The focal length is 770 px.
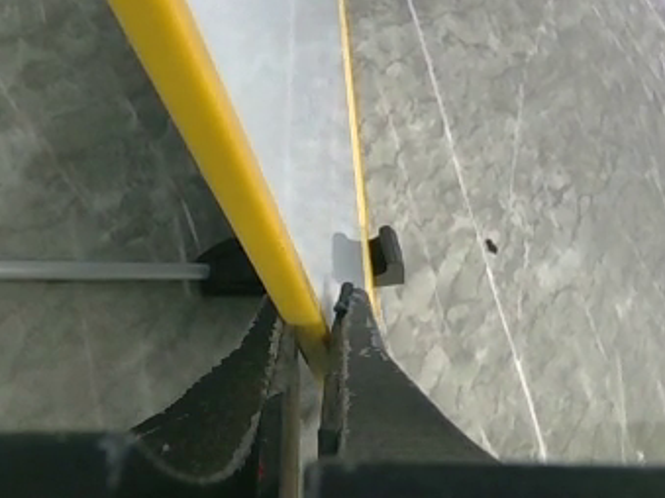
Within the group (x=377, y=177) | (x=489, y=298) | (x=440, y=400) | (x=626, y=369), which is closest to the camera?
(x=440, y=400)

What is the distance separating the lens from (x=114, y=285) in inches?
8.60

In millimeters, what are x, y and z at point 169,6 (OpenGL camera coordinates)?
(-18, 27, -83)

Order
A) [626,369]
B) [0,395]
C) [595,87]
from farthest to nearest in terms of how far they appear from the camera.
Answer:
1. [595,87]
2. [626,369]
3. [0,395]

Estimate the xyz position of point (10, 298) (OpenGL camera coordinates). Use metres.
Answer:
(-0.082, -0.013, -0.198)

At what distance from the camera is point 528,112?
42.3 cm

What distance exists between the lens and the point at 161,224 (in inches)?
9.28

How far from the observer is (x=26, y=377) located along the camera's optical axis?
194 millimetres

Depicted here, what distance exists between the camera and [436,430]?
0.083 metres

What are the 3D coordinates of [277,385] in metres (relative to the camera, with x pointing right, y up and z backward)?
(-0.007, -0.017, -0.097)

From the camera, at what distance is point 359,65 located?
333 mm

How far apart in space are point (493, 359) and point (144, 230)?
16.3 centimetres

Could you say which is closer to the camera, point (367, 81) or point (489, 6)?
point (367, 81)

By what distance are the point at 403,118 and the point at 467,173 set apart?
1.73 inches

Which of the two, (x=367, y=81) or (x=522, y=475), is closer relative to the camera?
(x=522, y=475)

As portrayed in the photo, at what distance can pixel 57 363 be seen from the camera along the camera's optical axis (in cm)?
20.0

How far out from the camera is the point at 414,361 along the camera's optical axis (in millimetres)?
290

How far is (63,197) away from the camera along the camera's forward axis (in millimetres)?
217

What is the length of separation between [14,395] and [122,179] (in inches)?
2.82

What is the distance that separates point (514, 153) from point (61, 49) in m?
0.242

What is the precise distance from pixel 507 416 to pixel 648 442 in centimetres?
11.5

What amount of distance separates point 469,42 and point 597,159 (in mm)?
118

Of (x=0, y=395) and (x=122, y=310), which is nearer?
(x=0, y=395)
